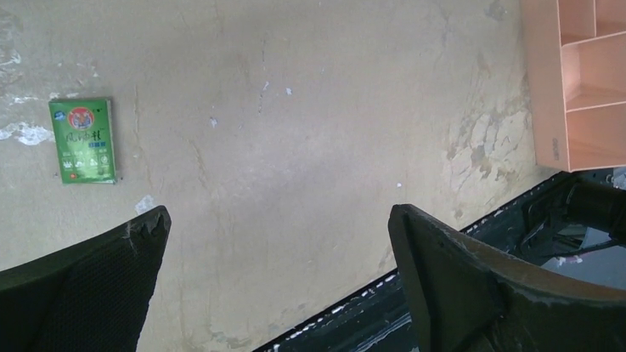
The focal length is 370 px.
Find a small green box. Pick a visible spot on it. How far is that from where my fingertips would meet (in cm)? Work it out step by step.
Where the fingertips would meet: at (286, 213), depth ≈ 14.8 cm
Small green box: at (81, 116), depth ≈ 24.3 cm
Ahead = object depth − fingertip depth = 24.3 − 14.8 = 9.5 cm
Right of the fingertips ≈ -14.3 cm
Down from the fingertips ≈ -4.9 cm
Distance = √(ahead² + right² + down²) = √(9.5² + (-14.3)² + (-4.9)²) = 17.9 cm
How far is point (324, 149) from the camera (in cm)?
35.1
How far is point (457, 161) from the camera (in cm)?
43.2
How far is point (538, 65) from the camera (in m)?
0.441
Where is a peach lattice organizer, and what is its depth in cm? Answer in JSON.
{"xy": [591, 9], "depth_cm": 39.3}
